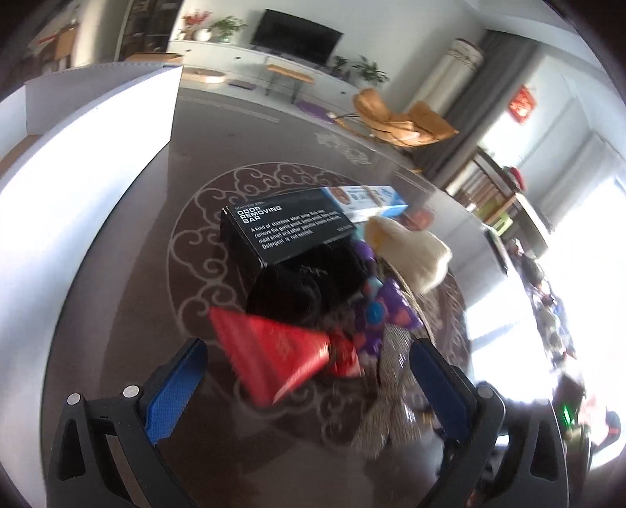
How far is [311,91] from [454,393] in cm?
279.8

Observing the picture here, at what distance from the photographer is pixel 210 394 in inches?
5.53

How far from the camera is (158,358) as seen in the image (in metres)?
0.138

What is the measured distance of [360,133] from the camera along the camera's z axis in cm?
194.7

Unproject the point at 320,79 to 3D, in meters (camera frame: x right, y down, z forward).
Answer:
(0.138, -2.023, 1.941)

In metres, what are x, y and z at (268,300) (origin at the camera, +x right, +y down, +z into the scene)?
(-0.027, 0.020, 0.167)

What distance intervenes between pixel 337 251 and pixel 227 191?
143 millimetres

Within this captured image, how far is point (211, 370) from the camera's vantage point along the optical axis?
15.0cm

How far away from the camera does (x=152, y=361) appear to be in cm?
13.5

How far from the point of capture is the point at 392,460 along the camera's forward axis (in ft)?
0.509

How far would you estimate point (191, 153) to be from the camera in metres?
0.261

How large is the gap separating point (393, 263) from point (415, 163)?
2.789 metres

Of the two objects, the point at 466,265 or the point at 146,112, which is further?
the point at 466,265

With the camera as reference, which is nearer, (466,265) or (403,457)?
(403,457)

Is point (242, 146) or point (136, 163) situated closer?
point (136, 163)

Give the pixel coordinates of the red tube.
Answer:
[270, 355]

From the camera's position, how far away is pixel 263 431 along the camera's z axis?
0.140 metres

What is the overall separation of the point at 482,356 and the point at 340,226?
0.301 m
